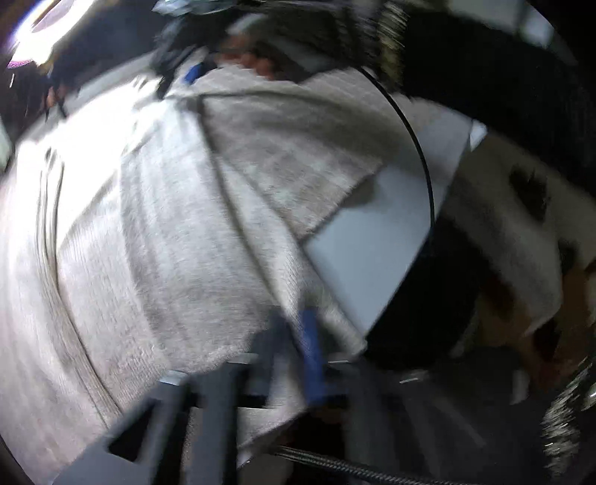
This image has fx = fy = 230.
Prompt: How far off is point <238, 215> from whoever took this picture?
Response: 16.7 cm

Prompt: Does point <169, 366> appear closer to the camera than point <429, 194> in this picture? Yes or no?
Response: yes

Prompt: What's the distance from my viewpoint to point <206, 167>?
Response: 18.2 cm

